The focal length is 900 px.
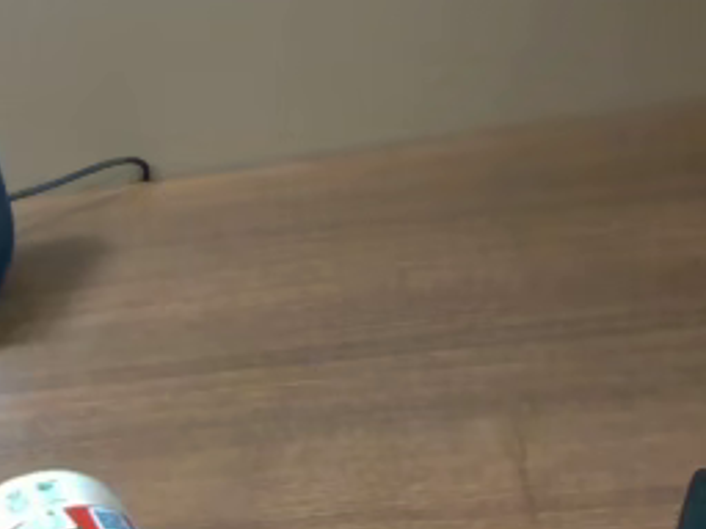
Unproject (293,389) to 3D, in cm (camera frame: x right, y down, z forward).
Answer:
(-2.8, 5.7, 41.8)

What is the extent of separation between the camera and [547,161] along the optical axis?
59.2 centimetres

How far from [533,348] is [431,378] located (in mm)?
50

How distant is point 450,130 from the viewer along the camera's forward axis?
0.641 metres

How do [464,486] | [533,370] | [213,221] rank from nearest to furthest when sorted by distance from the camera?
[464,486] < [533,370] < [213,221]

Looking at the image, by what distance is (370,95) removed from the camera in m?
0.622

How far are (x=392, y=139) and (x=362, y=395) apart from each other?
10.75 inches

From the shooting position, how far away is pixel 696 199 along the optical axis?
20.78 inches

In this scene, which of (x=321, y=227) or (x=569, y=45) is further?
(x=569, y=45)

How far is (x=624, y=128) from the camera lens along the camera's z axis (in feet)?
2.032

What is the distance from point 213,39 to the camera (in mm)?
591

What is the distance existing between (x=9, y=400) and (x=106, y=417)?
5.8 cm

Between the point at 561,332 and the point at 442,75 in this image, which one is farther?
the point at 442,75

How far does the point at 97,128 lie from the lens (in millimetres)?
617

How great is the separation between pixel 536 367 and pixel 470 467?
6.8cm

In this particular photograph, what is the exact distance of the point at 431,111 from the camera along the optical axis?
0.632m

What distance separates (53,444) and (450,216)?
26.4cm

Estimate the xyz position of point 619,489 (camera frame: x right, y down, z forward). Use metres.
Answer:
(0.096, 0.081, 0.351)

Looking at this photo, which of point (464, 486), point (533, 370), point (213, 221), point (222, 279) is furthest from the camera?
point (213, 221)

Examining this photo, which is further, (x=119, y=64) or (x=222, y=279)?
(x=119, y=64)

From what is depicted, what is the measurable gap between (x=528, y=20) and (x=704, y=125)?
13.3 cm

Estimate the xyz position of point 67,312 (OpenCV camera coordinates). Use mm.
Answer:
(-162, 27, 498)

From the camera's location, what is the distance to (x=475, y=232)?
0.522m
